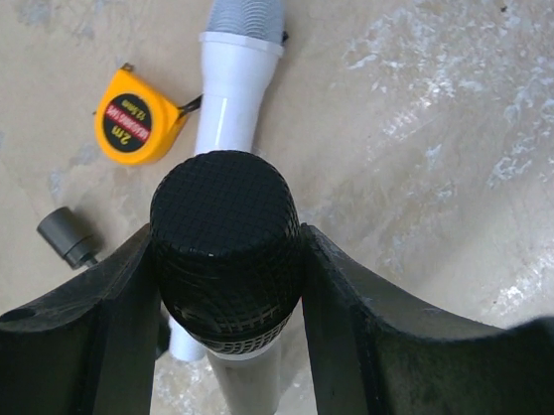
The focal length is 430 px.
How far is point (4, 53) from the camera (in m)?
0.350
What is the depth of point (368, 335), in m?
0.069
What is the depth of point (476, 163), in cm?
23.8
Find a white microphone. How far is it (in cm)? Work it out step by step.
Pixel: (242, 52)
Edge pixels: (201, 68), (274, 71)
Size in pixels = √((274 − 201)² + (71 − 68)²) = 73 px
True size ≈ 4.1 cm
Depth = focal length × true size / size in pixels = 430 × 4.1 / 73 = 24.2 cm
